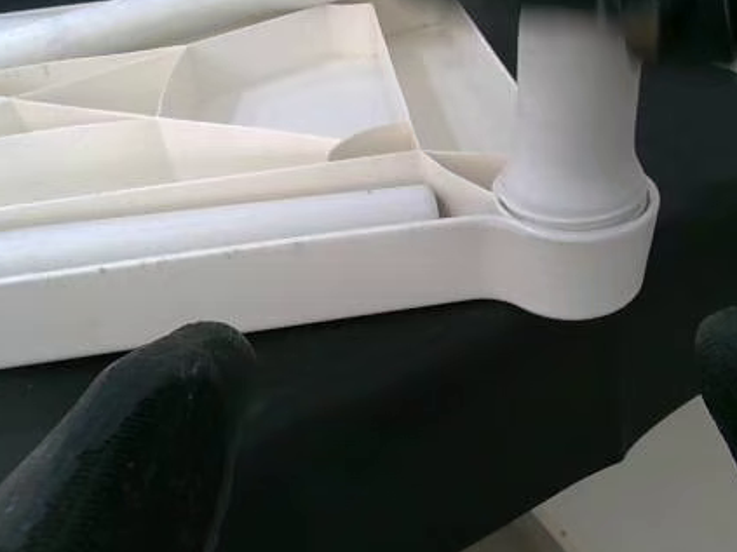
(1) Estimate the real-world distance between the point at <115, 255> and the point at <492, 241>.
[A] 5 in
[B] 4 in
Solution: [A] 5 in
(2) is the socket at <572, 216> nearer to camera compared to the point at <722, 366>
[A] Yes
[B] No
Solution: [B] No
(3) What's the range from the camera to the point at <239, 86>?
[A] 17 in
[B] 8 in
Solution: [A] 17 in
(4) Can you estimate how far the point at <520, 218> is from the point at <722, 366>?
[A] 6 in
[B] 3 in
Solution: [A] 6 in
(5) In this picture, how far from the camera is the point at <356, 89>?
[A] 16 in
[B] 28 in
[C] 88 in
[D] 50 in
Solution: [A] 16 in
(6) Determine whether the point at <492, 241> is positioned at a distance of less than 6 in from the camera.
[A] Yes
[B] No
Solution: [B] No
